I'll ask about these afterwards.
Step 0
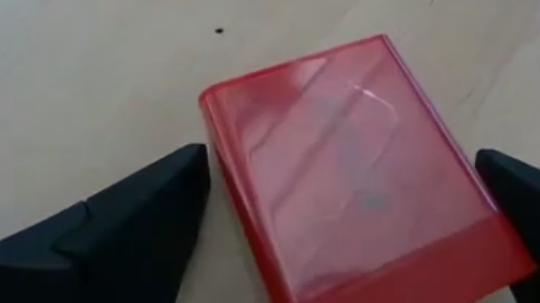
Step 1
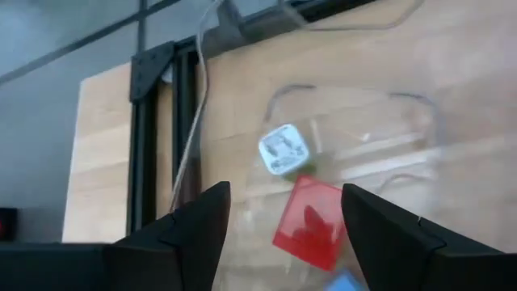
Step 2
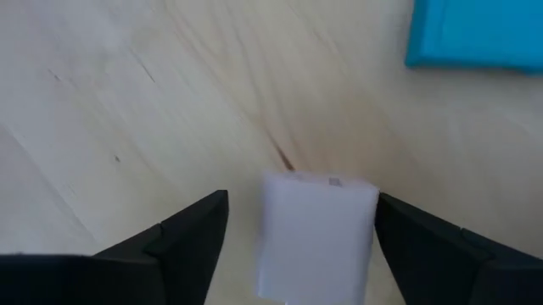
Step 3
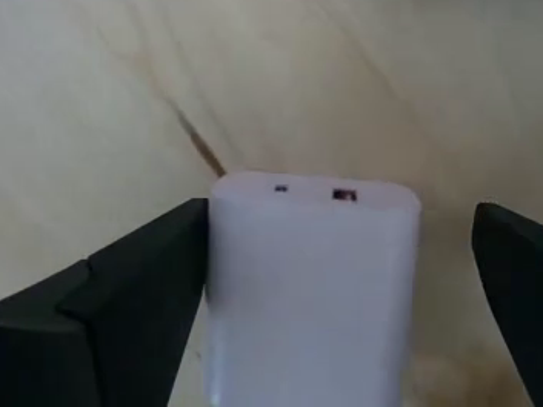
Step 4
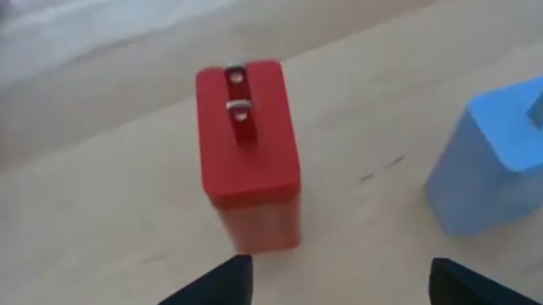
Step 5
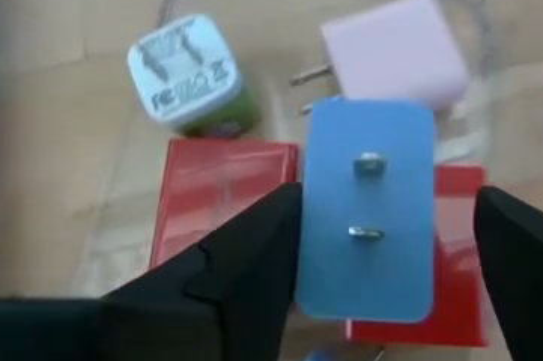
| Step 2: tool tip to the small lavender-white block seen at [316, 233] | 21 millimetres. |
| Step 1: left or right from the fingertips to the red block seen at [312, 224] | Right. |
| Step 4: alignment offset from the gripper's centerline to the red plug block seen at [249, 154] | 25 millimetres to the left; 28 millimetres up. |
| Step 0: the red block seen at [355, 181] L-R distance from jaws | 1 millimetre to the right. |
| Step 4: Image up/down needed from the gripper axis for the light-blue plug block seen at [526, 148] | Up. |
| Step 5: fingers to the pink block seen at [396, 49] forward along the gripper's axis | 73 millimetres. |
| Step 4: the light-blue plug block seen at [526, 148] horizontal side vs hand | Right. |
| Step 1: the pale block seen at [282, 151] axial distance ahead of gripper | 83 millimetres. |
